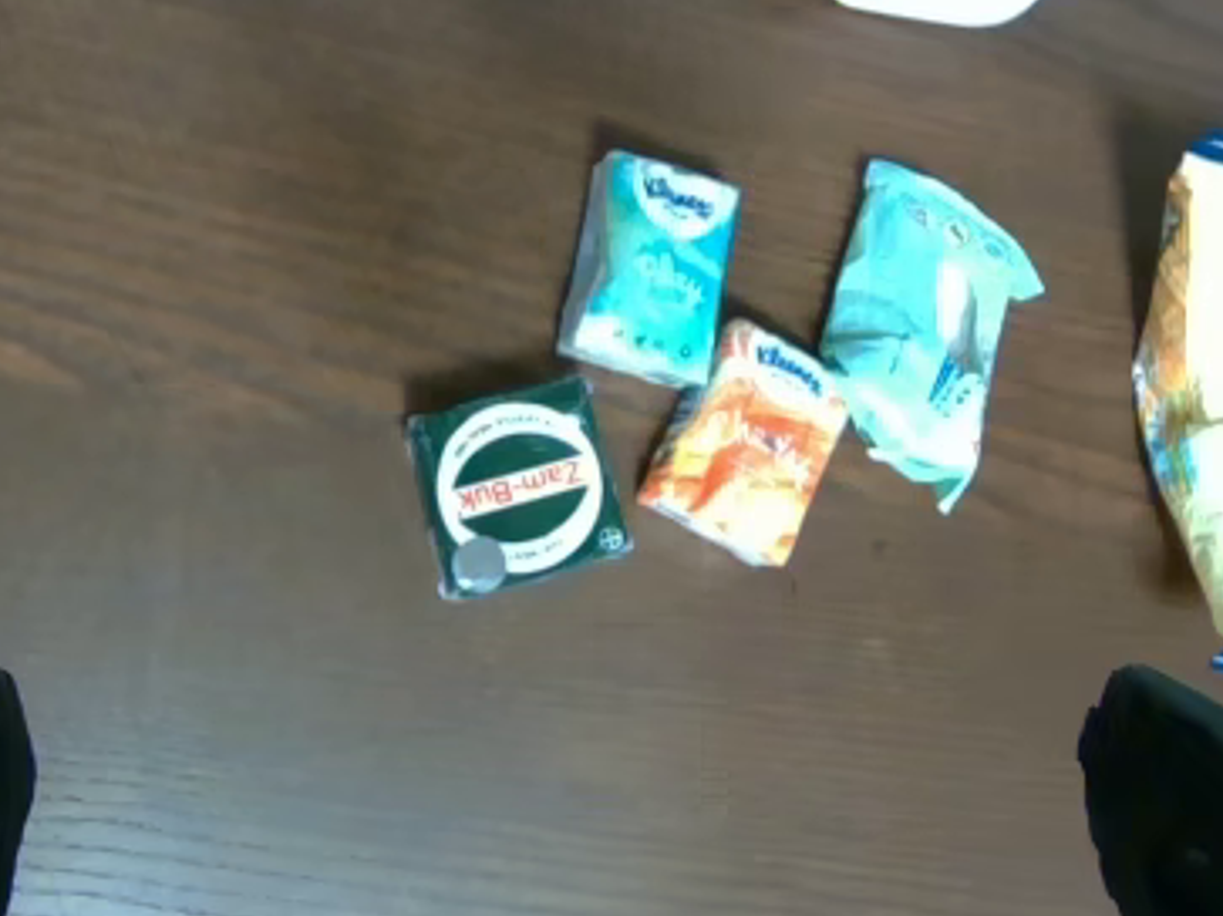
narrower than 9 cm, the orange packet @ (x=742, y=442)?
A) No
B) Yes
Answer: B
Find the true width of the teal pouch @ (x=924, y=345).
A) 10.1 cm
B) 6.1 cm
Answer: B
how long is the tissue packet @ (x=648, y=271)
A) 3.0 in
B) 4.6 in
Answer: A
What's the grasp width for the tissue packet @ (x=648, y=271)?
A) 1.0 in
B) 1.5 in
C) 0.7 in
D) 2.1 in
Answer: D
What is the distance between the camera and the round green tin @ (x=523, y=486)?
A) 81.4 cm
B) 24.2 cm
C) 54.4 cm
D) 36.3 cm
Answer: D
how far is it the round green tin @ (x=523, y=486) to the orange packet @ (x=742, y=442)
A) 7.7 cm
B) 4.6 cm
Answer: A
